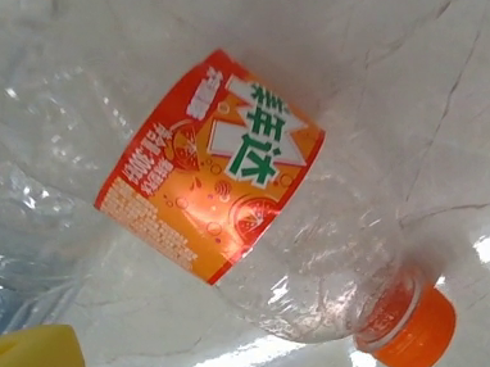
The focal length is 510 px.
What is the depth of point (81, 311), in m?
0.200
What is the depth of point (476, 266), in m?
0.178
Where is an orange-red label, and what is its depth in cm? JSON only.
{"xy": [225, 149], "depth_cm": 13.1}
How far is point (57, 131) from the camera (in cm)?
18.6
